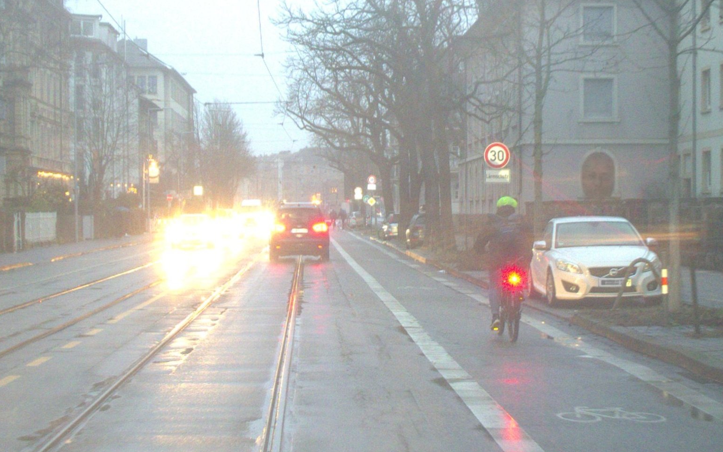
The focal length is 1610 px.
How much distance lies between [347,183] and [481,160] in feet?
10.2

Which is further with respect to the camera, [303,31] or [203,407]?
[303,31]

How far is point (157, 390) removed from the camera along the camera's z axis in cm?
1439

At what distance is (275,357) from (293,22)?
133ft

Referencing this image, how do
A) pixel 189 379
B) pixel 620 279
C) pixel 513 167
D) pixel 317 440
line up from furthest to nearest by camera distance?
pixel 513 167, pixel 620 279, pixel 189 379, pixel 317 440

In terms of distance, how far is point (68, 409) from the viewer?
13105mm

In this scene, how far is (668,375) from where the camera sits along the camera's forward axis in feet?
52.5

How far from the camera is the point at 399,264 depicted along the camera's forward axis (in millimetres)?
37172

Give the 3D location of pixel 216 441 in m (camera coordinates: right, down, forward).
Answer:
(-1.01, 1.49, 11.21)

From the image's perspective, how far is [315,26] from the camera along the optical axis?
57.5m

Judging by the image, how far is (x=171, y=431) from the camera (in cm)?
1165

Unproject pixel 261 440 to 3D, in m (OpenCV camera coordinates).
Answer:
(-0.70, 1.49, 11.21)

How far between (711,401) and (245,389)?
13.5ft

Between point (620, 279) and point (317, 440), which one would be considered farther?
point (620, 279)

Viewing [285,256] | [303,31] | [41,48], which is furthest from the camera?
[41,48]

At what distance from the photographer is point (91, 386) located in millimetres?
14932

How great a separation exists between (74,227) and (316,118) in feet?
128

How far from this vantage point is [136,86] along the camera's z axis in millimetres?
68685

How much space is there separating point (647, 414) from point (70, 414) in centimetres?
456

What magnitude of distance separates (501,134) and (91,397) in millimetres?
23965

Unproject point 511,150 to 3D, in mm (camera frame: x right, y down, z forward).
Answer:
(3437, -1721, 37026)

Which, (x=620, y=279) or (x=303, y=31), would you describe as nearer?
(x=620, y=279)

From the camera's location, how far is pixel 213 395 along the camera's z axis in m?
14.0
